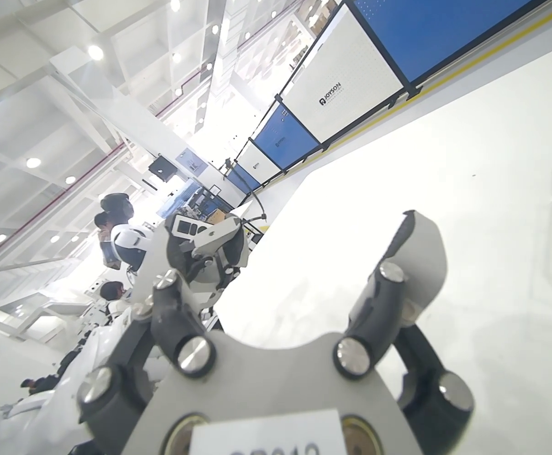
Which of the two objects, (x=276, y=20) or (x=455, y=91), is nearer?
(x=455, y=91)

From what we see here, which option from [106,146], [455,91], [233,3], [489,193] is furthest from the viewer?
[106,146]

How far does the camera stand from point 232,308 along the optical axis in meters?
0.544

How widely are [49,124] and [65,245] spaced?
3.126 meters

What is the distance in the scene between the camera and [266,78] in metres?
5.898

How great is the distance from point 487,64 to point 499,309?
2077 millimetres

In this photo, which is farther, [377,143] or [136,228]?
[136,228]

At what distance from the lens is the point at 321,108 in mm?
2583

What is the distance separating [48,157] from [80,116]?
1075mm

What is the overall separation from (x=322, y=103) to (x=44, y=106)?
5.033 meters

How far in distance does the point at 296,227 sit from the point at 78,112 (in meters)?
6.149

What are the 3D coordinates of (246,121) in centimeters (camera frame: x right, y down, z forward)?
(-84.9, -330.7, 614.1)

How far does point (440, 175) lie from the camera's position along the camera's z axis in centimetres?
27.5

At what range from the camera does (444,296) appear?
7.39 inches

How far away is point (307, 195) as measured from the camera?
0.643 meters

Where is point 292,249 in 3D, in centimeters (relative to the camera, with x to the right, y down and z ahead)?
(4.4, 4.9, 48.6)

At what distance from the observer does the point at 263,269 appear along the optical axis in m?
0.547

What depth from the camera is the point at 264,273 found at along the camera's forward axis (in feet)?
1.737

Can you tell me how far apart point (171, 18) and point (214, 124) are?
2.360 meters

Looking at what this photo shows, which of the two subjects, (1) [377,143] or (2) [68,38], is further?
(2) [68,38]

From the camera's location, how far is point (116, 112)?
13.574 feet

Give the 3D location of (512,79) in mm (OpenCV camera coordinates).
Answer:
(337, -210, 267)

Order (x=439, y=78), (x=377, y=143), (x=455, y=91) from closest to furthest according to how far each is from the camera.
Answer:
(x=377, y=143) → (x=455, y=91) → (x=439, y=78)
